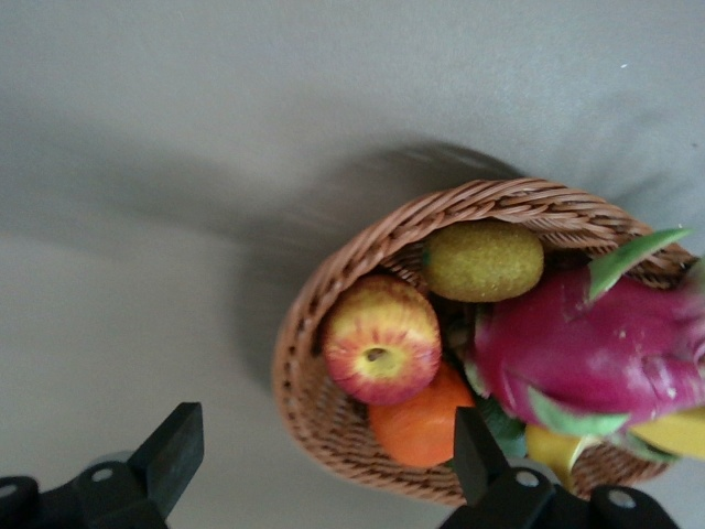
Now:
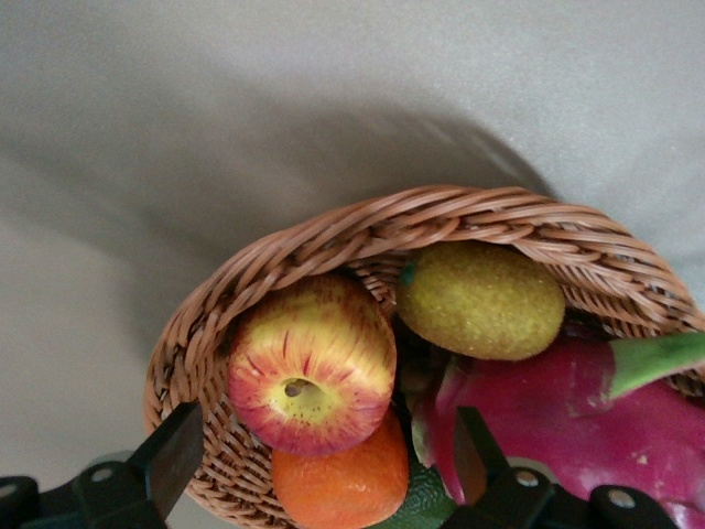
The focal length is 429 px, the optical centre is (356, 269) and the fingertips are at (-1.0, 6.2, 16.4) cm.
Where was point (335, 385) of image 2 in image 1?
[398, 344]
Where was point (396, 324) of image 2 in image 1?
[430, 297]
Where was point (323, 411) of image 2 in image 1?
[396, 366]
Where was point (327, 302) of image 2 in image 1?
[377, 292]
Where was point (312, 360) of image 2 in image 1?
[378, 332]
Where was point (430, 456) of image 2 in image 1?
[486, 387]
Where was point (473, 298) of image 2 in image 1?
[471, 259]
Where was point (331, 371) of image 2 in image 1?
[393, 336]
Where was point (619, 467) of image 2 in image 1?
[607, 344]
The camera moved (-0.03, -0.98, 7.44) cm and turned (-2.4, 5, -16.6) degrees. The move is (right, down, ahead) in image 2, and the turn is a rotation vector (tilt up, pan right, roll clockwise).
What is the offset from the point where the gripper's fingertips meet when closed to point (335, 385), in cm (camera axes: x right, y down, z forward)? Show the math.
Same point in image 1: (398, 344)
Lens distortion: small
Corrected for the turn = (398, 344) rotated by (2.4, -5, 16.6) degrees = (340, 329)
Parallax in y = 329 - 385 = -56 px
Pixels from centre = 329 - 269 = 60 px
Depth = (focal length * move down - pixels from centre * move ahead) / parallax = (429 * (-0.98) - 60 * 7.44) / (-56) = (-420.42 - 446.4) / (-56) = -866.82 / (-56) = 15.5 cm
Right of the camera = (x - centre x) * depth / focal length = (335 - 356) * 15.5 / 429 = -0.8 cm
Down from the camera = (y - centre y) * depth / focal length = (385 - 269) * 15.5 / 429 = 4.2 cm
Offset = (right, down, depth) - fingertips = (-0.8, 4.2, 15.5) - (-1.0, 6.2, 16.4) = (0.2, -2.0, -0.9) cm
Would the fingertips close on that exact spot? no
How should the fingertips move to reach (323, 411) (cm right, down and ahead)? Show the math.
Same point in image 1: (396, 366)
Lens distortion: small
Corrected for the turn = (396, 366) rotated by (2.4, -5, 16.6) degrees = (332, 349)
Parallax in y = 349 - 411 = -62 px
Pixels from centre = 349 - 269 = 80 px
Depth = (focal length * move down - pixels from centre * move ahead) / parallax = (429 * (-0.98) - 80 * 7.44) / (-62) = (-420.42 - 595.2) / (-62) = -1015.62 / (-62) = 16.4 cm
Right of the camera = (x - centre x) * depth / focal length = (323 - 356) * 16.4 / 429 = -1.3 cm
Down from the camera = (y - centre y) * depth / focal length = (411 - 269) * 16.4 / 429 = 5.4 cm
Offset = (right, down, depth) - fingertips = (-1.3, 5.4, 16.4) - (-1.0, 6.2, 16.4) = (-0.3, -0.8, 0.0) cm
Would the fingertips close on that exact spot? yes
